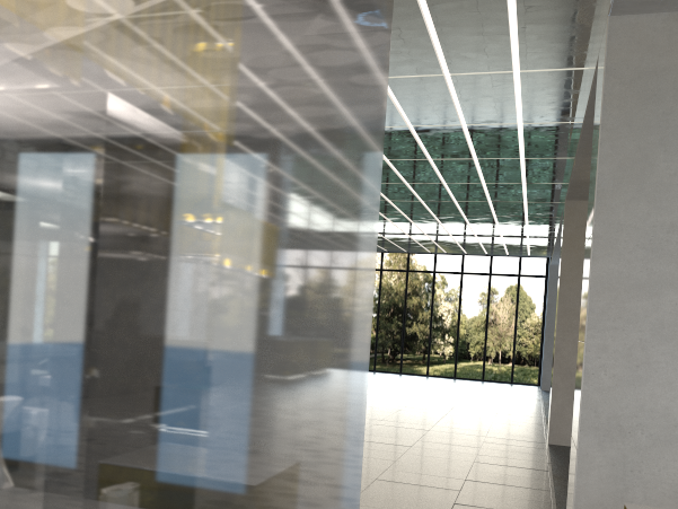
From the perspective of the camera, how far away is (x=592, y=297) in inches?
393

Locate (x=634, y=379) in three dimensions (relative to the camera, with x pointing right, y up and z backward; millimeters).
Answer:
(2544, -1164, -9878)

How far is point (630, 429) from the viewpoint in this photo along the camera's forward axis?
985 cm

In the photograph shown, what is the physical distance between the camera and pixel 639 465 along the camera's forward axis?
9812 millimetres

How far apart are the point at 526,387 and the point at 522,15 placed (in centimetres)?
3613

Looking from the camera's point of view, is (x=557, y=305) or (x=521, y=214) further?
(x=521, y=214)

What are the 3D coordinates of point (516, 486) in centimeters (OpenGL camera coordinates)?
(263, -365, -1634)

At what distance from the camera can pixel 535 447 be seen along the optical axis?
22.3 meters

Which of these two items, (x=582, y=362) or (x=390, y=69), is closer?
(x=582, y=362)

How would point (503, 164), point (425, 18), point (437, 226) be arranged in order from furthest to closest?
1. point (437, 226)
2. point (503, 164)
3. point (425, 18)

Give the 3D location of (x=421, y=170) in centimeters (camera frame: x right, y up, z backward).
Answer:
(172, 185, -2347)

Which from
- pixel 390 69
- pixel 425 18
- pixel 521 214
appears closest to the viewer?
pixel 425 18

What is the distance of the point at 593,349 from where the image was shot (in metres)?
9.96

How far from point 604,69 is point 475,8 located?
2001 millimetres

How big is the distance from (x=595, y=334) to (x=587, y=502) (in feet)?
5.09

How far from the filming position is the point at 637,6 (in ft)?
32.4

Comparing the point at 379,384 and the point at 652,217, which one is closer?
the point at 652,217

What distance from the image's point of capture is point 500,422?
90.7 feet

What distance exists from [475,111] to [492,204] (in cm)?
1314

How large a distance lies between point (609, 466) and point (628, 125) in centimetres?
311

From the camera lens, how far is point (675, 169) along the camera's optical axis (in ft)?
32.7

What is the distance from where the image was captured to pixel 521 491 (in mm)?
15942

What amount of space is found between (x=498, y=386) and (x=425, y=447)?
25.7 meters
